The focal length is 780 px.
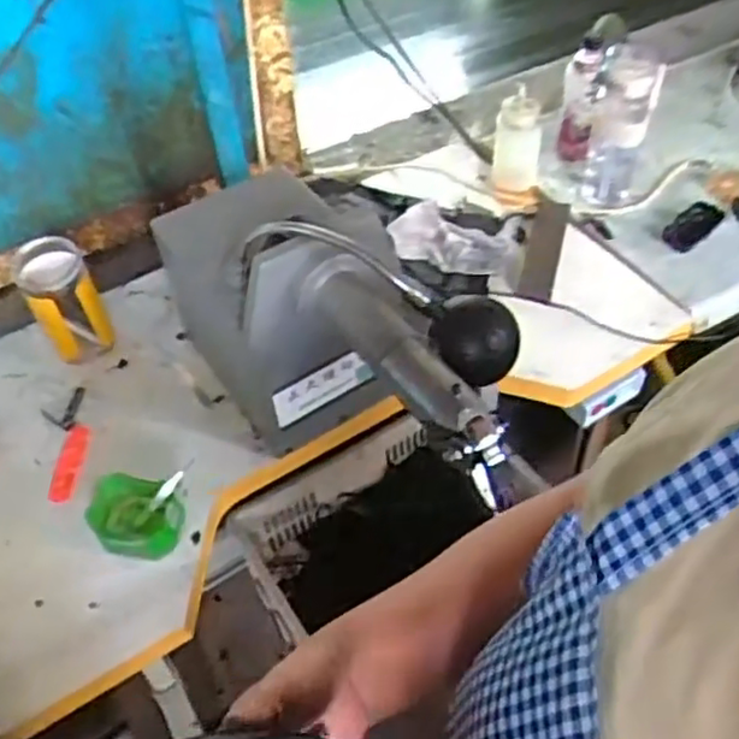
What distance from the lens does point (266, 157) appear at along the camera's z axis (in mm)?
1367

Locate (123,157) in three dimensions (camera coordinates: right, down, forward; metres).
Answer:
(-0.423, -0.365, 1.344)

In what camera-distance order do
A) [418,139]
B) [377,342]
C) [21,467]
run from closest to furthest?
[377,342], [21,467], [418,139]

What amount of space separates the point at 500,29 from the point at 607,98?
2.617ft

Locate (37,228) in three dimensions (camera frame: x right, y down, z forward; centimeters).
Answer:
(-57.5, -24.5, 135.8)

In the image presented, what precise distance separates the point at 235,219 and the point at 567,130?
1.933 feet

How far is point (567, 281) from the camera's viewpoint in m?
1.123

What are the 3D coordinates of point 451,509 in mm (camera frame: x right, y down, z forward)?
(180, 306, 1706)

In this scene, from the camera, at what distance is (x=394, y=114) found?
6.882 feet

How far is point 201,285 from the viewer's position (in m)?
1.078

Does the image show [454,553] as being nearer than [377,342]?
Yes

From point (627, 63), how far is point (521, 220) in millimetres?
276

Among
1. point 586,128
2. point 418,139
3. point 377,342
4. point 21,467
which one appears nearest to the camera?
point 377,342

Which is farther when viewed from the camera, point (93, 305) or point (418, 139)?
point (418, 139)

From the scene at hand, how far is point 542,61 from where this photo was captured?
5.379 ft

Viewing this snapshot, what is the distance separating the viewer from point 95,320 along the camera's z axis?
1.089 meters

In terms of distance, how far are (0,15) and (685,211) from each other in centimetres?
102.7

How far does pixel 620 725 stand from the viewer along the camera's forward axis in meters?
0.279

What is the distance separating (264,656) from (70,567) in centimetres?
92.1

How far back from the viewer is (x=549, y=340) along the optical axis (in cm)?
105.5

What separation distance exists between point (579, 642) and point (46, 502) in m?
0.817

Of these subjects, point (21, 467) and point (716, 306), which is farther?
point (716, 306)

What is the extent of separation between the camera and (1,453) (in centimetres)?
102.9
